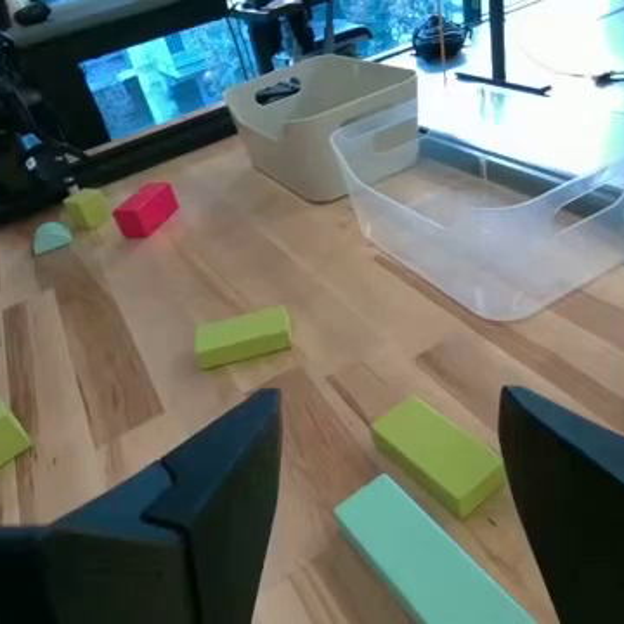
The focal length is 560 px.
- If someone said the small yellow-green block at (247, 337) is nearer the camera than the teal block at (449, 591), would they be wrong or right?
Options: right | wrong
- wrong
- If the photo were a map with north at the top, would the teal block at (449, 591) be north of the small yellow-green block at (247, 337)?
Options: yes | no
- no
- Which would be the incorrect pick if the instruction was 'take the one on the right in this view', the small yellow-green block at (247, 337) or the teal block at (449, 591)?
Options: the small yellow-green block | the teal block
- the small yellow-green block
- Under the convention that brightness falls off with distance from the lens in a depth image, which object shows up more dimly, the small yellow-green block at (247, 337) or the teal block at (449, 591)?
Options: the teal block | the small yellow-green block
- the small yellow-green block
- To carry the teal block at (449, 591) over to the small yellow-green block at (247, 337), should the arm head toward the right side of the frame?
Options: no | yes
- no
